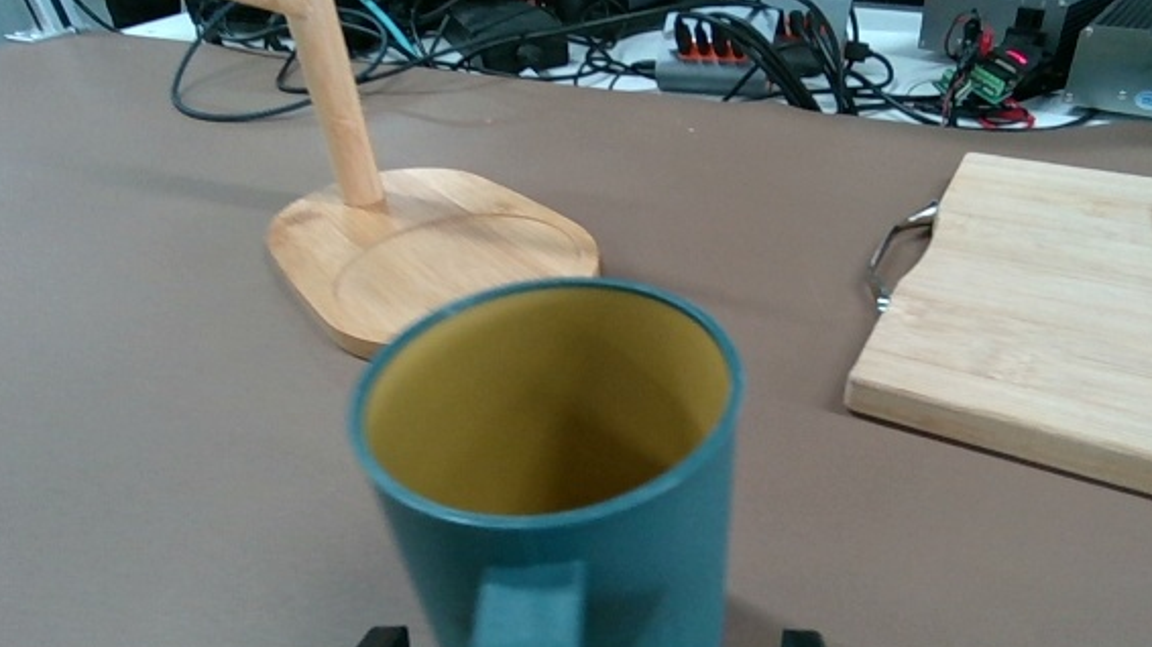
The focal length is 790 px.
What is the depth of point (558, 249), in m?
0.398
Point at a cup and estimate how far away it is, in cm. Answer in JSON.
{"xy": [544, 430], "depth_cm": 22.1}
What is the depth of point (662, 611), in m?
0.161
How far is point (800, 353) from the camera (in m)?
0.335
